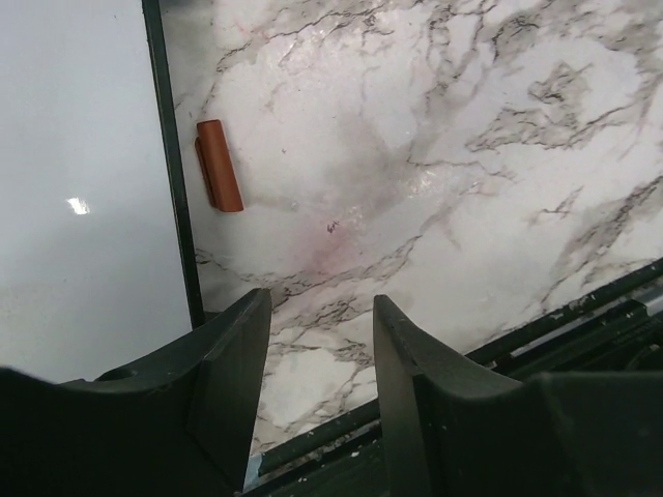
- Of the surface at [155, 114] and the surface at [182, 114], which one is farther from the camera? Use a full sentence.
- Comparing how far the surface at [182, 114] and the surface at [155, 114] are from the camera, the farther is the surface at [182, 114].
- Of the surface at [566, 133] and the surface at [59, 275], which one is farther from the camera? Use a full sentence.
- Comparing how far the surface at [59, 275] and the surface at [566, 133] are from the camera, the farther is the surface at [566, 133].
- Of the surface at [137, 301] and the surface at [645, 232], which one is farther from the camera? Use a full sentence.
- Comparing how far the surface at [645, 232] and the surface at [137, 301] are from the camera, the farther is the surface at [645, 232].
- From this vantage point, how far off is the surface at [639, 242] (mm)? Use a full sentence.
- From the viewpoint of this photo, the surface at [639, 242] is 241 millimetres away.
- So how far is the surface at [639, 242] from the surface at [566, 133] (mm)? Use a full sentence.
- The distance of the surface at [639, 242] from the surface at [566, 133] is about 88 millimetres.
